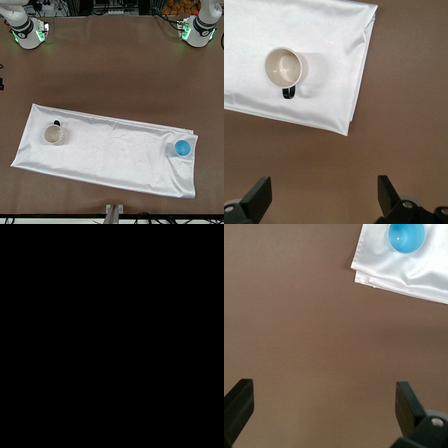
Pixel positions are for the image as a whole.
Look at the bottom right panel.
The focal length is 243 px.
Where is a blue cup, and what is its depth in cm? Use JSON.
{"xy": [407, 234], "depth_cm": 49.3}
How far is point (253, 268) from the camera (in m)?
0.58
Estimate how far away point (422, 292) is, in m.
0.56
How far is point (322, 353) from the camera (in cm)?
60.6
